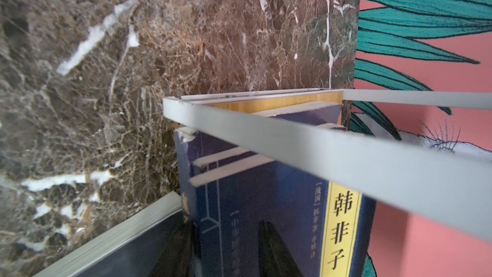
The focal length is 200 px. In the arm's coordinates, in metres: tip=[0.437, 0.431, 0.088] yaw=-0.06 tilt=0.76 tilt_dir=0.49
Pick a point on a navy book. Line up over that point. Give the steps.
Navy book: pixel (283, 225)
Going straight down, the gripper lands at: (221, 234)
Gap right in the picture ≈ 0.038 m
Gap up in the picture ≈ -0.007 m, ignoring height (the point only appears above the landing spot because of the viewpoint)
Picture right, in the arm's axes = (cos(yaw), sin(yaw)) = (cos(-0.06), sin(-0.06)) = (0.998, -0.060)
Picture up, in the arm's axes = (-sin(yaw), cos(yaw)) = (0.060, 0.998)
Move = gap right · picture right + gap up · picture up = 0.038 · (0.998, -0.060) + (-0.007) · (0.060, 0.998) = (0.038, -0.009) m
Goal = tip + move = (0.437, 0.431) + (0.038, -0.009) = (0.475, 0.422) m
Length of the move = √(0.038² + (-0.009)²) = 0.039 m
Already lined up (within 0.02 m)? 0.039 ≥ 0.02, so no
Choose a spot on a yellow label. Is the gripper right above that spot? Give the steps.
Yellow label: pixel (344, 199)
Going straight down, the gripper lands at: (221, 234)
Gap right in the picture ≈ 0.088 m
Gap up in the picture ≈ -0.003 m
Picture right, in the arm's axes = (cos(yaw), sin(yaw)) = (cos(-0.06), sin(-0.06)) = (0.998, -0.060)
Picture up, in the arm's axes = (-sin(yaw), cos(yaw)) = (0.060, 0.998)
Move = gap right · picture right + gap up · picture up = 0.088 · (0.998, -0.060) + (-0.003) · (0.060, 0.998) = (0.088, -0.008) m
Goal = tip + move = (0.437, 0.431) + (0.088, -0.008) = (0.525, 0.423) m
Length of the move = √(0.088² + (-0.008)²) = 0.088 m
Lined up (within 0.02 m)? 0.088 ≥ 0.02, so no
